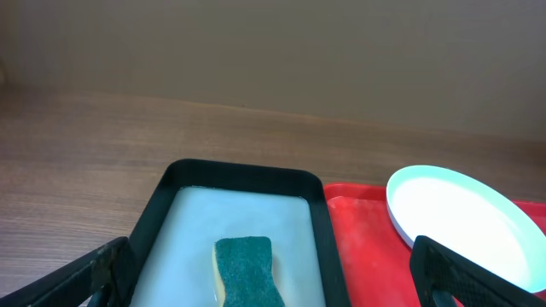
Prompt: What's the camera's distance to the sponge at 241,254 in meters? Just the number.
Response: 0.248

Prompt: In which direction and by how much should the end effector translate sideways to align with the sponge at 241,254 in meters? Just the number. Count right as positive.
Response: -0.028

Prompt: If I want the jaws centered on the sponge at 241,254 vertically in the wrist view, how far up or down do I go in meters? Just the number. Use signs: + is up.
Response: -0.118

